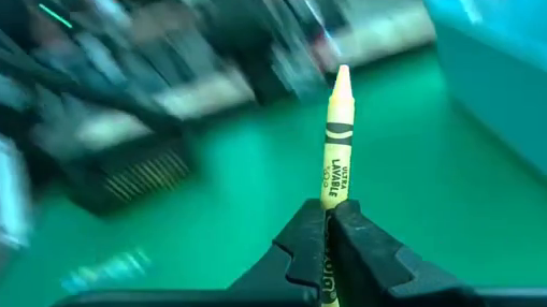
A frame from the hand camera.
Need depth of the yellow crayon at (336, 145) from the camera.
That's 0.096 metres.

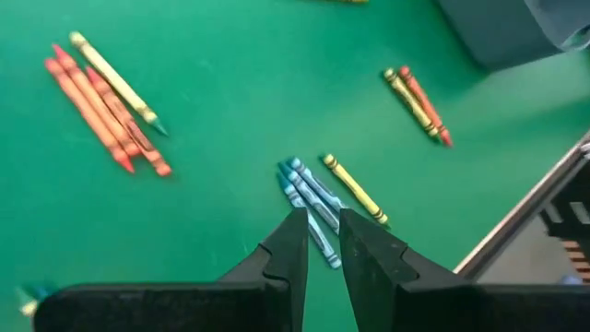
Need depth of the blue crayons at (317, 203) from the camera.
That's 0.244 metres.

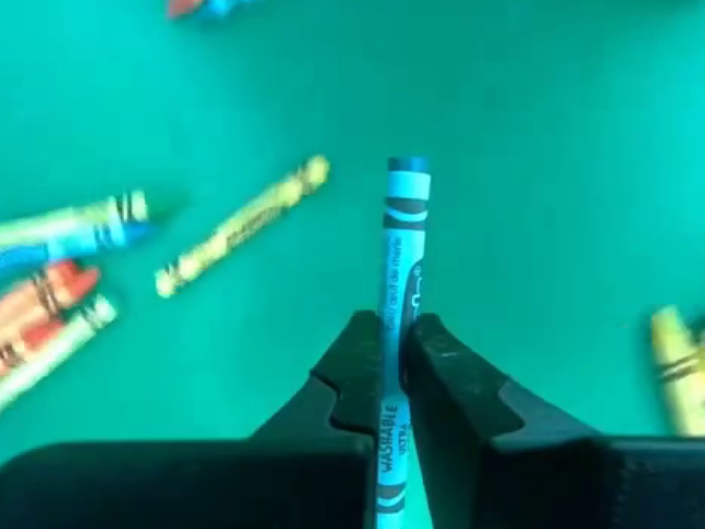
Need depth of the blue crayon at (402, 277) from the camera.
That's 0.097 metres.

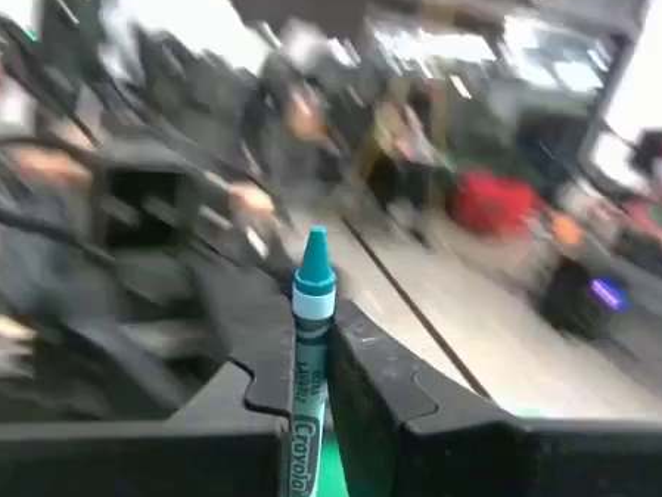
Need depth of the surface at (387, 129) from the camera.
That's 4.475 metres.

